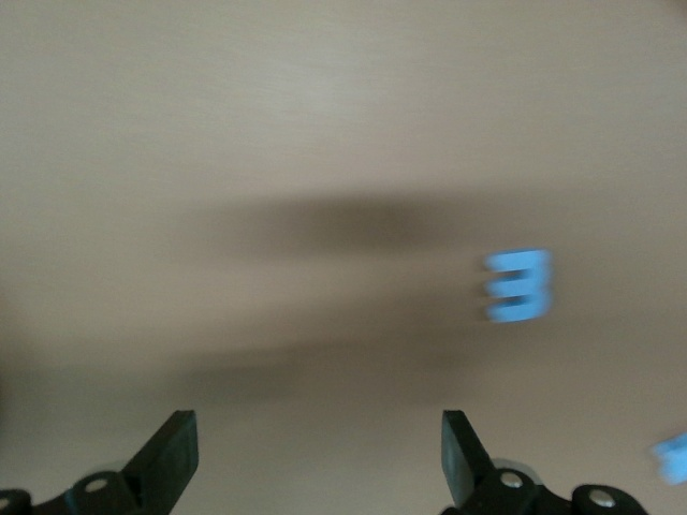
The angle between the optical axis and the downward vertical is 13°.
